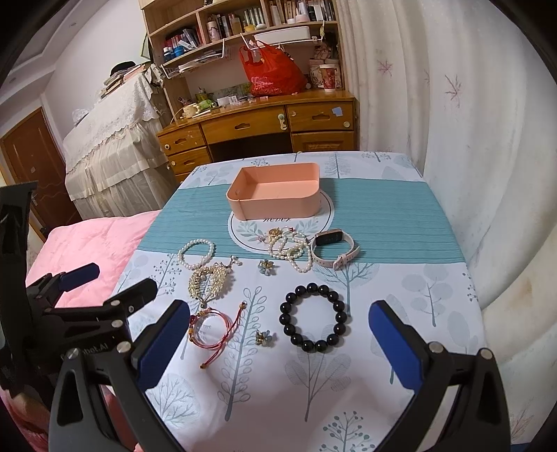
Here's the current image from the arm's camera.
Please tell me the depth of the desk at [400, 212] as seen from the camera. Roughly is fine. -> Around 14 inches.
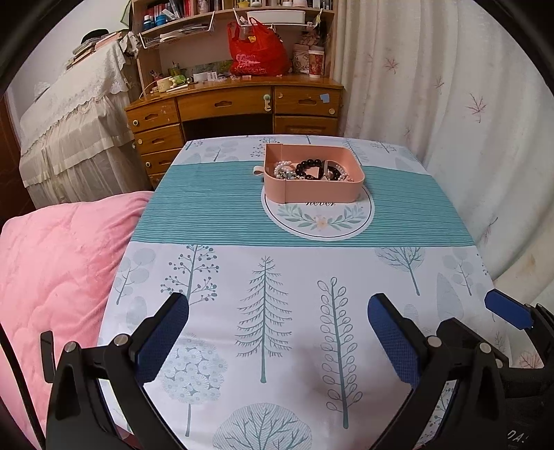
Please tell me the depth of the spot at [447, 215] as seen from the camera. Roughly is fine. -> Around 14 inches.
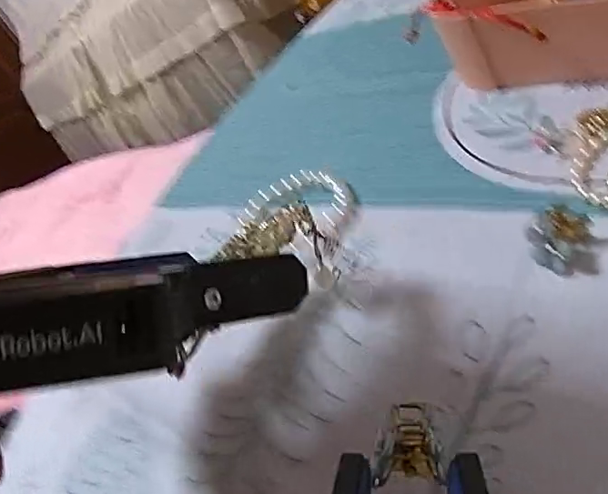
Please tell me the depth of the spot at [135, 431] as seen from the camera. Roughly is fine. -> Around 10 inches.
